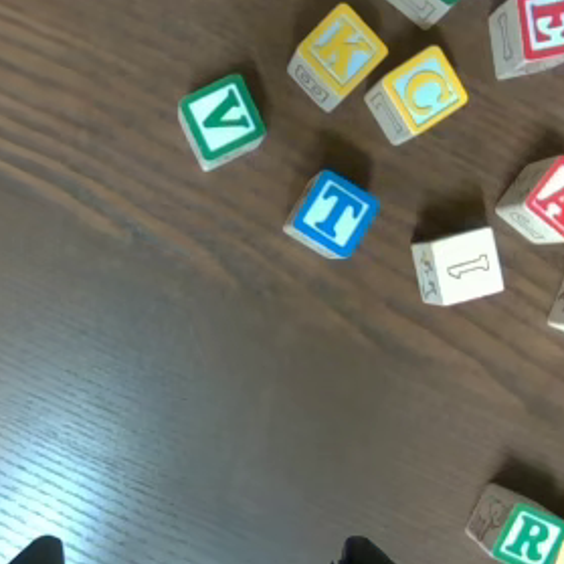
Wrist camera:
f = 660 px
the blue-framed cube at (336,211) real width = 3cm.
